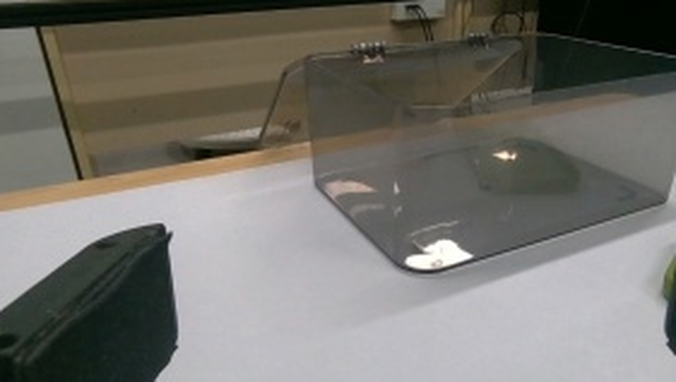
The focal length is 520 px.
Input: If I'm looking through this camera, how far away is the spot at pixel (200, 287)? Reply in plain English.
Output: Approximately 0.296 m.
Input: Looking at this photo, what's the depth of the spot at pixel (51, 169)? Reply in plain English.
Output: It's about 1.345 m away.
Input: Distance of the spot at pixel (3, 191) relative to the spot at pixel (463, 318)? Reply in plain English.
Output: Roughly 1.382 m.
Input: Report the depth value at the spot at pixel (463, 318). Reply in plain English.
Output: 0.261 m, roughly.
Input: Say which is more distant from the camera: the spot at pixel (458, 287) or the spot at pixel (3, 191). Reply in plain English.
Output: That would be the spot at pixel (3, 191).
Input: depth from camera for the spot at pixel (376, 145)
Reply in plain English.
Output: Somewhere near 0.290 m.
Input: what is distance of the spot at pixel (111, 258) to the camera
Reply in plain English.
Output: It's about 0.078 m away.
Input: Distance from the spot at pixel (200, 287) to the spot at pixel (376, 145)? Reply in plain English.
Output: Close to 0.127 m.
